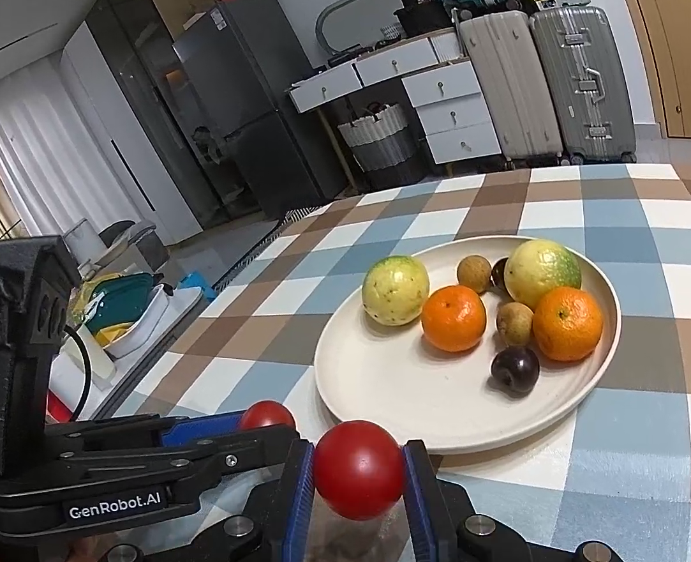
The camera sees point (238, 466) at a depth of 0.15 metres.
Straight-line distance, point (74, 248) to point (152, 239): 0.50 metres.
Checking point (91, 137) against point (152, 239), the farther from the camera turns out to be point (91, 137).
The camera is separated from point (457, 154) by 1.81 metres.
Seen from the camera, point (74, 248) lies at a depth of 1.37 metres.
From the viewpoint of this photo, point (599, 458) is 0.14 metres away.
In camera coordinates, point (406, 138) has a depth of 1.96 metres.
